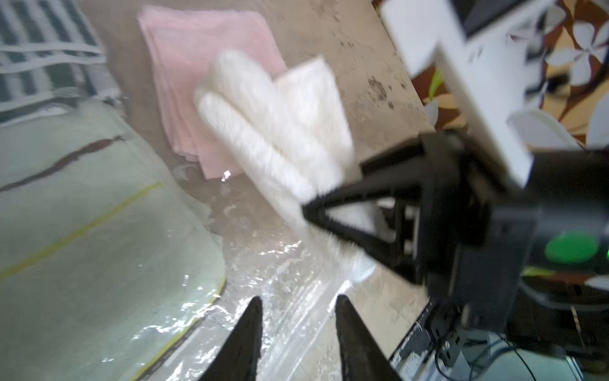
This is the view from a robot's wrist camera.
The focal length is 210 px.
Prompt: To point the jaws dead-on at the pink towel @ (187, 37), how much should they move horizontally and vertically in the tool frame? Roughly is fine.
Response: left: 13 cm / up: 12 cm

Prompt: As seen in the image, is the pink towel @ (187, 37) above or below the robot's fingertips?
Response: above

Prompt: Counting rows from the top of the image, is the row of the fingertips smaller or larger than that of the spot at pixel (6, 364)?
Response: smaller

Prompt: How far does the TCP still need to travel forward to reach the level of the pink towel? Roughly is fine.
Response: 22 cm

